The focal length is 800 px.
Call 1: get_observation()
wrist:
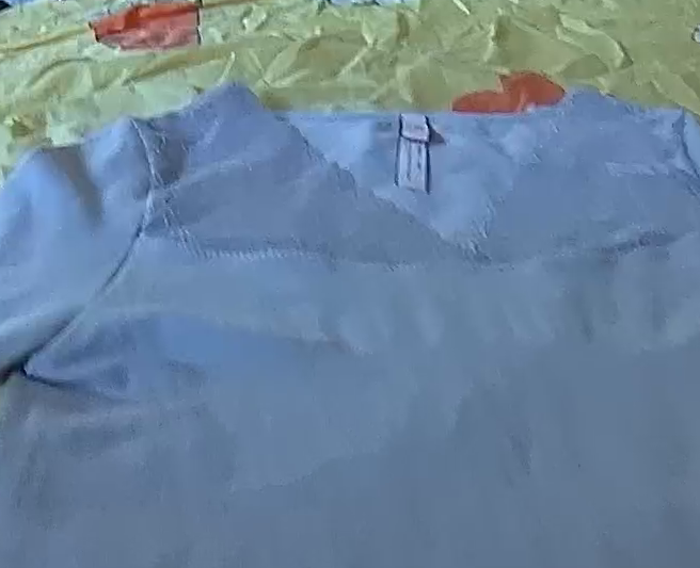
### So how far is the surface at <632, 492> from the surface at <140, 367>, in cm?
15.0

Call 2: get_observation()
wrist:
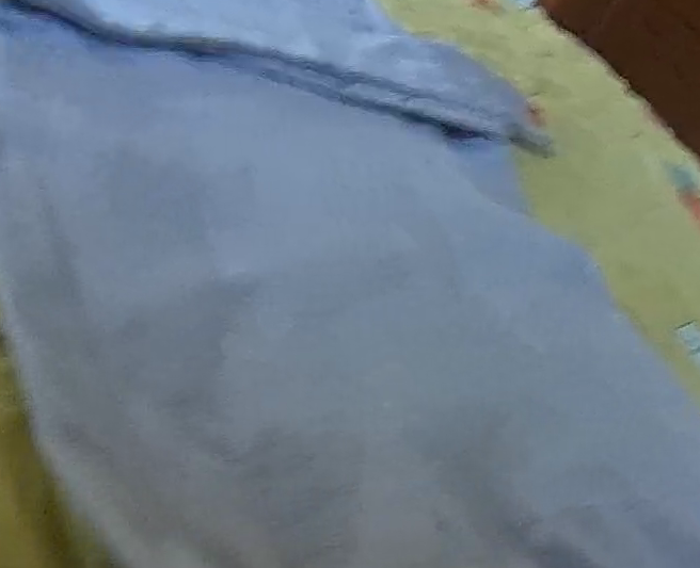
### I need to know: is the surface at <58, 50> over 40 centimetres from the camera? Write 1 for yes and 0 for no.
0

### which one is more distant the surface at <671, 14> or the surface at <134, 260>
surface at <671, 14>

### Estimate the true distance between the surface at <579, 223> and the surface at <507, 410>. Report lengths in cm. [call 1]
11.7

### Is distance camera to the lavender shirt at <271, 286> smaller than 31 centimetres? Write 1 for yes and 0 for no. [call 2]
1

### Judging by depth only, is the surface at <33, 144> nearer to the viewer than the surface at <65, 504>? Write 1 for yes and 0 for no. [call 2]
0

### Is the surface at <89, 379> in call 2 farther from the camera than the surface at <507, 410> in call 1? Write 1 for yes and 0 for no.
0

